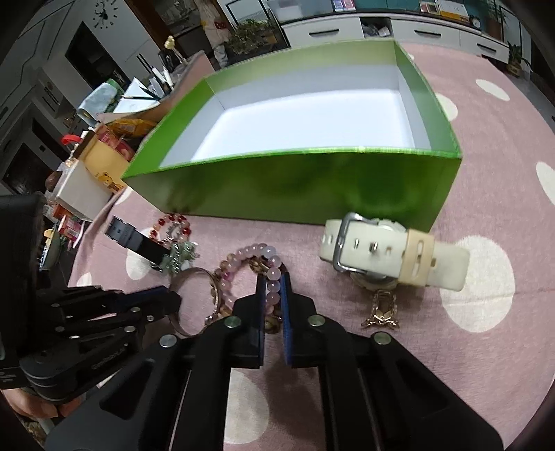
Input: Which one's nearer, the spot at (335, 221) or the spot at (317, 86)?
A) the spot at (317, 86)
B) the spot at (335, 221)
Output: B) the spot at (335, 221)
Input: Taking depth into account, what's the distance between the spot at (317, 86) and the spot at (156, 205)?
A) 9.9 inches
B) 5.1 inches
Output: A) 9.9 inches
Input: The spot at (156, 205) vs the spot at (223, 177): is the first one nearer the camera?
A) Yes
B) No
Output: B) No
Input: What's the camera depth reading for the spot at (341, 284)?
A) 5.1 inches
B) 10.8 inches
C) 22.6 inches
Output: A) 5.1 inches
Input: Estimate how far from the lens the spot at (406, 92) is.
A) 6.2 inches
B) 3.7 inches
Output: A) 6.2 inches
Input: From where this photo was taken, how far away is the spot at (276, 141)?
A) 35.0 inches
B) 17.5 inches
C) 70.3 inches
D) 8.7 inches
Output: D) 8.7 inches
